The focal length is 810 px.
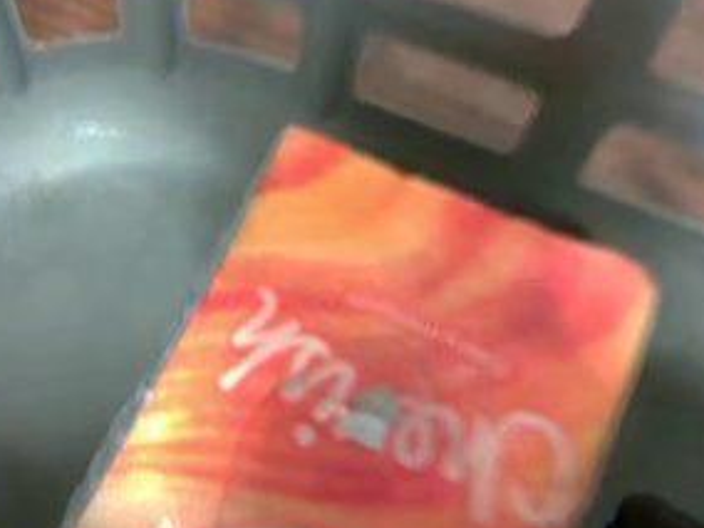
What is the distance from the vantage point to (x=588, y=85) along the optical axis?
0.409 ft

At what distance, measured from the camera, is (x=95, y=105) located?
147mm

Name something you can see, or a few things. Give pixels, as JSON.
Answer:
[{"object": "orange tissue pack", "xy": [370, 440]}]

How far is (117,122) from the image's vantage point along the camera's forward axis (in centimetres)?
14.8

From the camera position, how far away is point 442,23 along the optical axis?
0.409 feet

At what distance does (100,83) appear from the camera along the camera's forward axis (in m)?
0.146
